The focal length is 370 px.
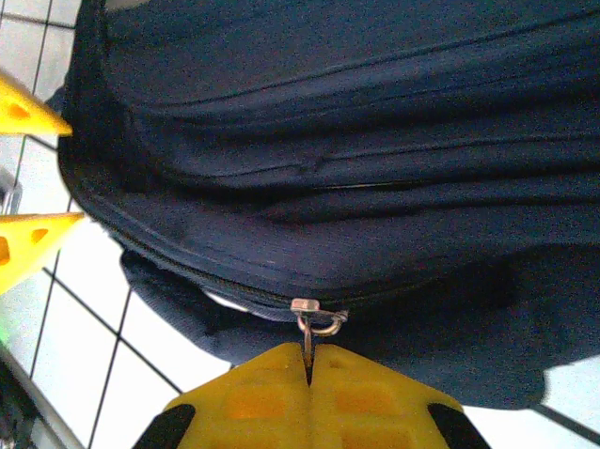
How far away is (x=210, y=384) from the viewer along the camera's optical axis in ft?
0.23

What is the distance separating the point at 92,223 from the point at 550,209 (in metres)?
0.29

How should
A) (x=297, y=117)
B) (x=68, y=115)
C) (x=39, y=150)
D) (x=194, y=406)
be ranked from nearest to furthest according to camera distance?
(x=194, y=406) < (x=297, y=117) < (x=68, y=115) < (x=39, y=150)

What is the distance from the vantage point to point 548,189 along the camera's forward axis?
97 millimetres

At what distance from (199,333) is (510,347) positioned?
105mm

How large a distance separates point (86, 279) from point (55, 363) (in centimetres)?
8.6

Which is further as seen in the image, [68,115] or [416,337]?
[68,115]

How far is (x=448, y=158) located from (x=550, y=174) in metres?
0.03

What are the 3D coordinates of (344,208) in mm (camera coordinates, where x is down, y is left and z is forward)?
(-5, -14, 114)

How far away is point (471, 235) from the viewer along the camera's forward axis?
0.10m

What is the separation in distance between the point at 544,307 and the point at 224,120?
123mm

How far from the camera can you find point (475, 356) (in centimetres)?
11.3

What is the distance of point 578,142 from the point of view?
9.6 centimetres

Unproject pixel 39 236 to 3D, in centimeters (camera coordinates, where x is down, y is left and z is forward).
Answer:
(0.4, 9.6, 13.6)

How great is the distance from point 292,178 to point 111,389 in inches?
9.21

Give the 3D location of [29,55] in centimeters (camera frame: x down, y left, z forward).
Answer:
(-15.7, 25.1, 34.3)

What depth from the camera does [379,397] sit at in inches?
2.76

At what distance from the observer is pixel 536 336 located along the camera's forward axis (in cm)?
11.1

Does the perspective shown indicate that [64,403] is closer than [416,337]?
No

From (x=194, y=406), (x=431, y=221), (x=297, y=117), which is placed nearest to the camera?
(x=194, y=406)

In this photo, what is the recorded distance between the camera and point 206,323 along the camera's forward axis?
5.54 inches

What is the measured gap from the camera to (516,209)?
9.8 centimetres

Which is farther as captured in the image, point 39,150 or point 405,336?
point 39,150
